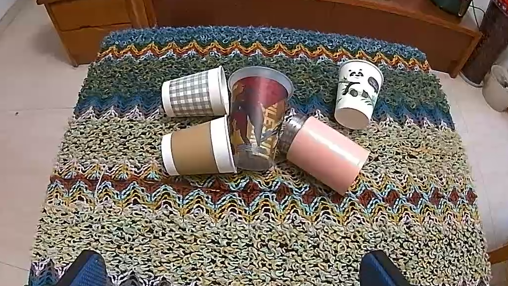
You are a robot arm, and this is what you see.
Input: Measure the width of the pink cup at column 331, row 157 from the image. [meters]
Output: 0.061 meters
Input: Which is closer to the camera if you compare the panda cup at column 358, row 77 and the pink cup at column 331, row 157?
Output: The pink cup
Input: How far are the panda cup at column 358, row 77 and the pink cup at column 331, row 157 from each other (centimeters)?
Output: 14.3 centimeters
